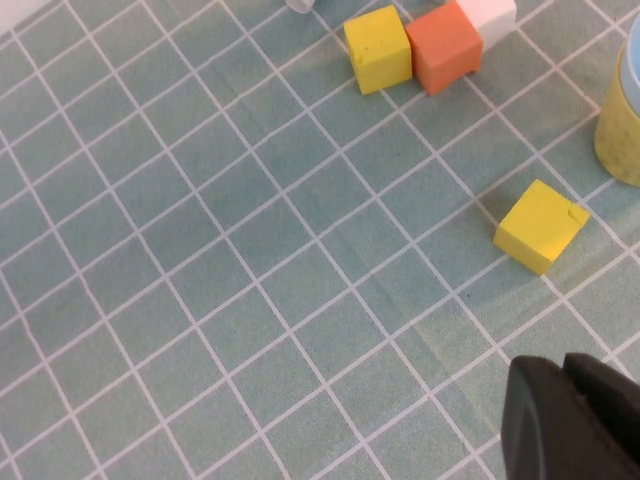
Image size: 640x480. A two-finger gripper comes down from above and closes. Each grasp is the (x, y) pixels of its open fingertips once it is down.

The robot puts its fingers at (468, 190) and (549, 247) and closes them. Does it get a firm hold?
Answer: No

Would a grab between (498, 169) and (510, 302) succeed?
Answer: No

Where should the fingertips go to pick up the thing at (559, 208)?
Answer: [[495, 206], [579, 264]]

